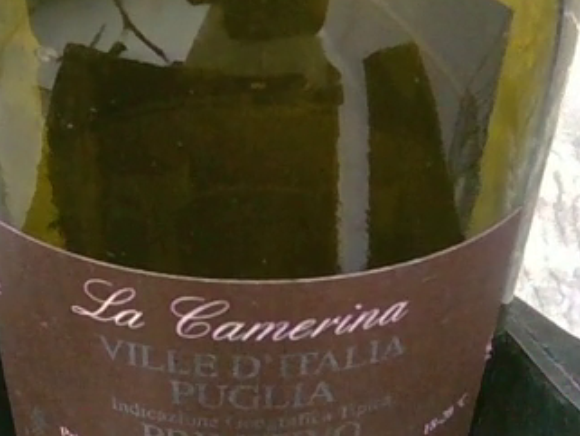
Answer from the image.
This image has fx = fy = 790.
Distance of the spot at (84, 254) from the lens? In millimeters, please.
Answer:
About 72 millimetres.
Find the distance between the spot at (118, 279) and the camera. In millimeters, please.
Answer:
About 71 millimetres.
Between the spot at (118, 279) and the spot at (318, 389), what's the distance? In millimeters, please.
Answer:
About 23 millimetres.
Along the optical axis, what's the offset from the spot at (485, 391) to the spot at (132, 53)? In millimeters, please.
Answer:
About -50 millimetres.
